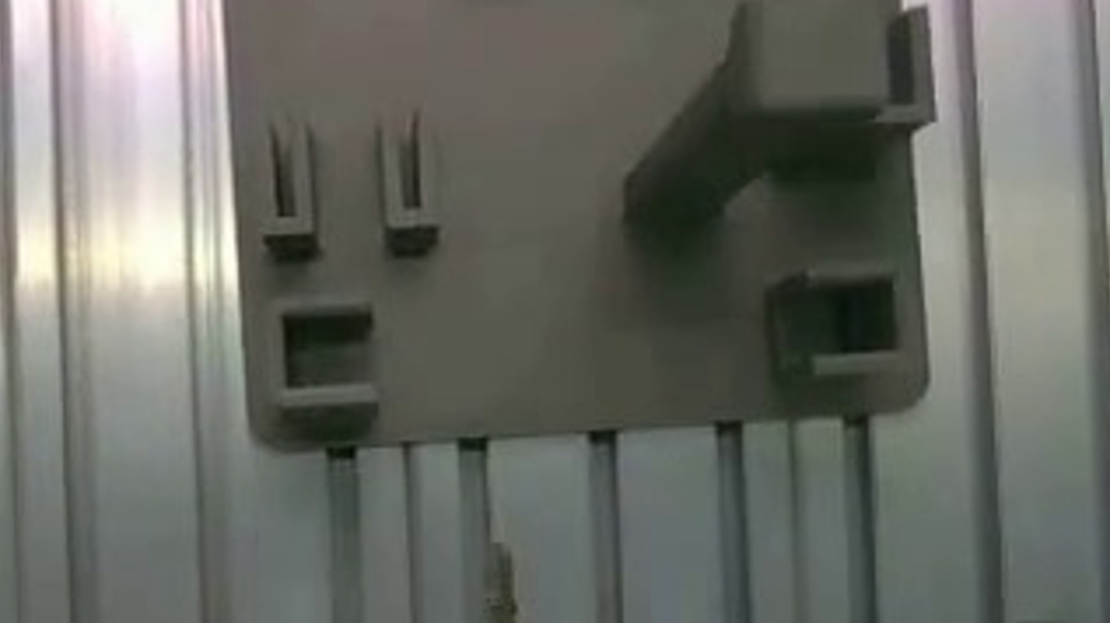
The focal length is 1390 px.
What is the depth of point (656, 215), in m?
0.416
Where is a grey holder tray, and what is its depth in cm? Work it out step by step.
Pixel: (579, 57)
Endpoints: (231, 87), (930, 45)
Apparent size = sqrt((930 - 231)^2 + (87 - 45)^2) = 700 px
Real size ≈ 20.2 cm
Depth = focal length * real size / apparent size = 1390 * 20.2 / 700 = 40.1 cm
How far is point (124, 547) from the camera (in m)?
0.420
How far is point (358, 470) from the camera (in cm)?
42.3
